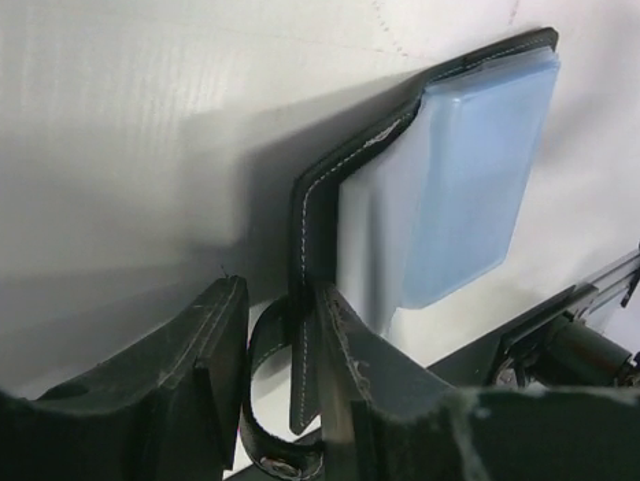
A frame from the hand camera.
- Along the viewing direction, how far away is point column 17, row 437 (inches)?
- 1.4 in.
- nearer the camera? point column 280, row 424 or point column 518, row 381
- Point column 280, row 424.
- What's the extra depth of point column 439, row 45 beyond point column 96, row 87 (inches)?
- 2.9 in.
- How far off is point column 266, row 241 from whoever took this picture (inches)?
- 6.2 in.
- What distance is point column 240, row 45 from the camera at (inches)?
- 4.6 in.
